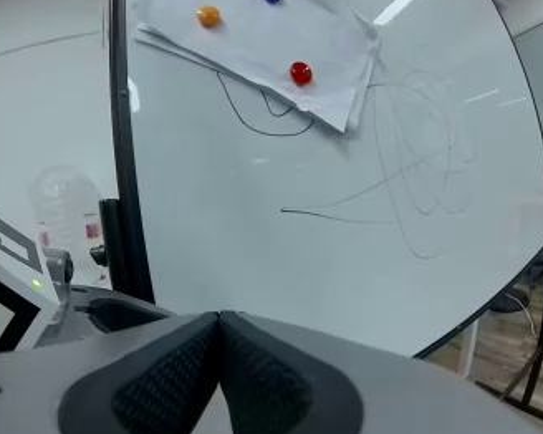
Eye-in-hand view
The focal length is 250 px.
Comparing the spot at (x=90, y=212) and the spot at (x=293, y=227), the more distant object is the spot at (x=90, y=212).
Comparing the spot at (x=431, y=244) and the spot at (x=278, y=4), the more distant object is the spot at (x=431, y=244).
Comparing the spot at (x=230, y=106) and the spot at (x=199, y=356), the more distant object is the spot at (x=230, y=106).
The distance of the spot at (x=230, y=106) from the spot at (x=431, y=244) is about 36.3cm.
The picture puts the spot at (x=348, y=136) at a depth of 31.7cm.
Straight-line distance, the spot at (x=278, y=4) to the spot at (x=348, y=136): 21.0cm.
